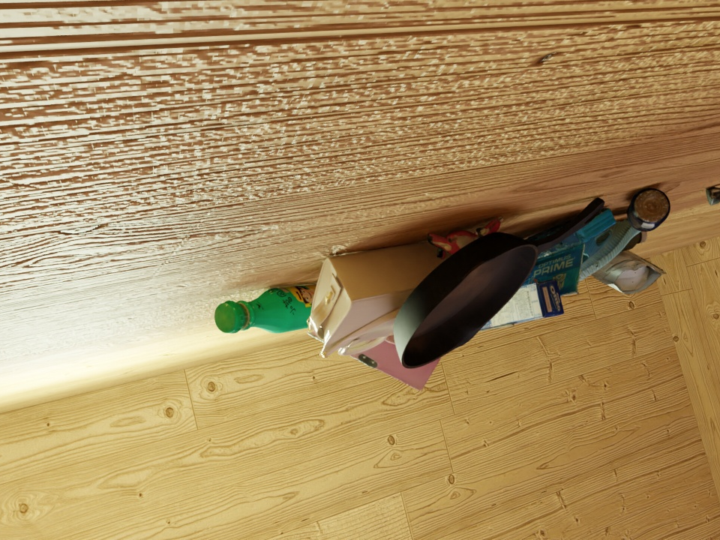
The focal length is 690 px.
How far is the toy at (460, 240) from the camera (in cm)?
89.3
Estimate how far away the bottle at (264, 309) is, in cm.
102.2
